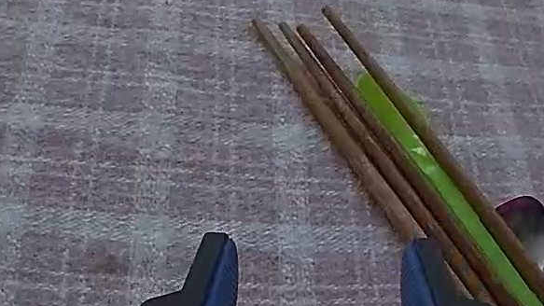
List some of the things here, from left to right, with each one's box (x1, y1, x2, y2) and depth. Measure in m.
1. brown wooden chopstick: [251, 20, 424, 242], 0.205 m
2. brown wooden chopstick: [281, 22, 491, 300], 0.224 m

